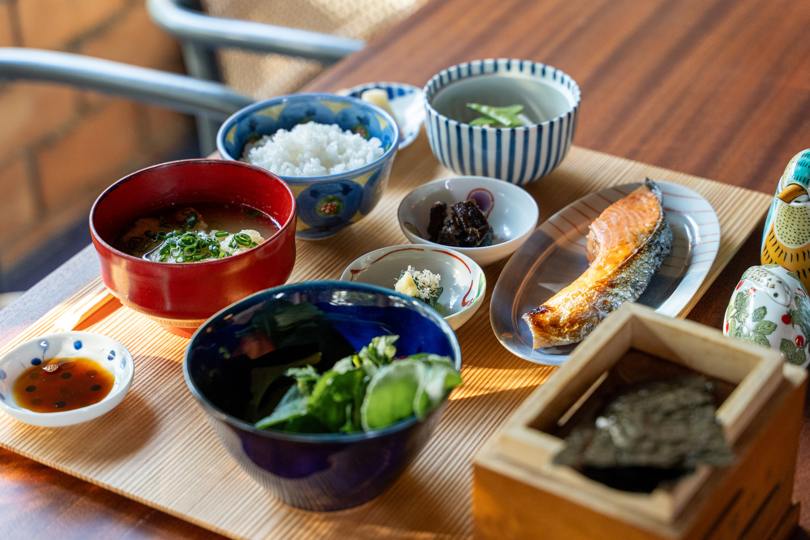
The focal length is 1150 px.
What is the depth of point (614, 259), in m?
0.721
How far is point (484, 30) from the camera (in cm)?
107.4
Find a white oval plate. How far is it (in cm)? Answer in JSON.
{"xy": [570, 262], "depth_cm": 76.0}
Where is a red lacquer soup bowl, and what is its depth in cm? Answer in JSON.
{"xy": [201, 277], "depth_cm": 65.4}
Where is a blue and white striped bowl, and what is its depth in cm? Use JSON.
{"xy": [502, 142], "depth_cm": 79.2}
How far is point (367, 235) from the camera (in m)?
0.797
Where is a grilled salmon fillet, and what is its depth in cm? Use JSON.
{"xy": [609, 269], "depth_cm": 71.5}
